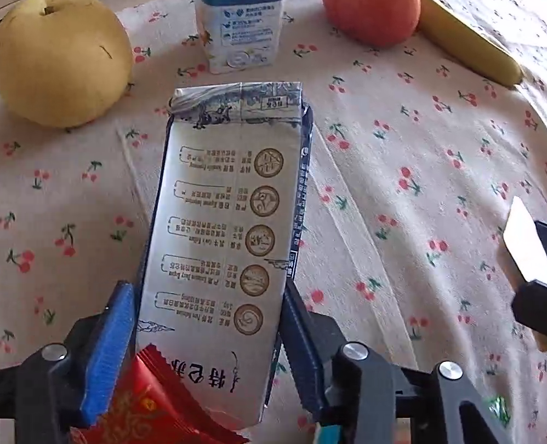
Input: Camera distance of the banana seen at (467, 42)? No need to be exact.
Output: 209 mm
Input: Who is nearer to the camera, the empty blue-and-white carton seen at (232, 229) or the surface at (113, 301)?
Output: the surface at (113, 301)
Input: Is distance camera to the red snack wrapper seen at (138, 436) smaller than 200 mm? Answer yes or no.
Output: yes
